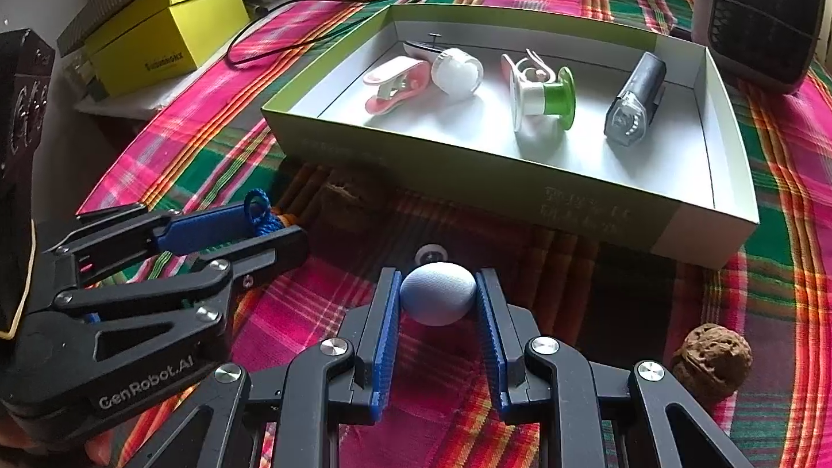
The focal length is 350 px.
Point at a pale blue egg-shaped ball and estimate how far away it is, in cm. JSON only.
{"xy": [437, 296], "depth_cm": 10.8}
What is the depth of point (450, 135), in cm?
19.0
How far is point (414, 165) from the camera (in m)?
0.148
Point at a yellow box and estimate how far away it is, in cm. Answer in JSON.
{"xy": [167, 35], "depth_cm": 31.7}
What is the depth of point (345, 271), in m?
0.146
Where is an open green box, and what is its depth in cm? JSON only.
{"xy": [466, 161], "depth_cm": 13.4}
